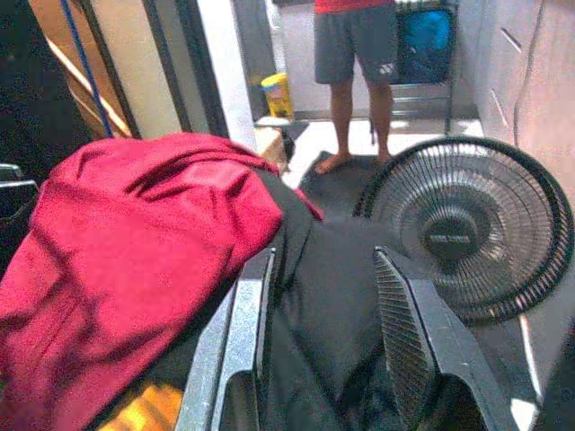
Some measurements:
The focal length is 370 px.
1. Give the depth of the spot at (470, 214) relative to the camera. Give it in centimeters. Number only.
59.1
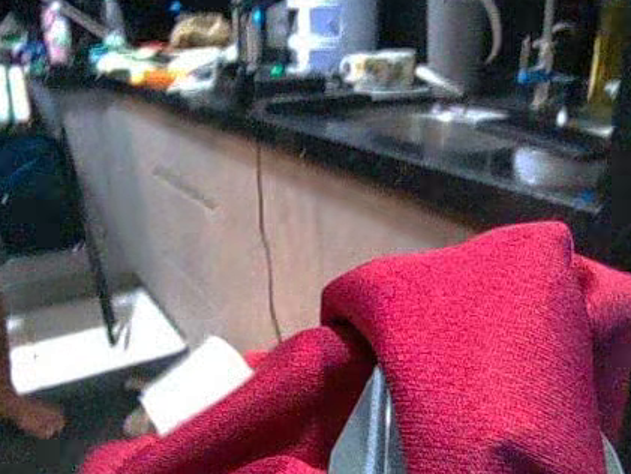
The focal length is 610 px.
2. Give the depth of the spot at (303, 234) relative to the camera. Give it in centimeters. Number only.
99.1
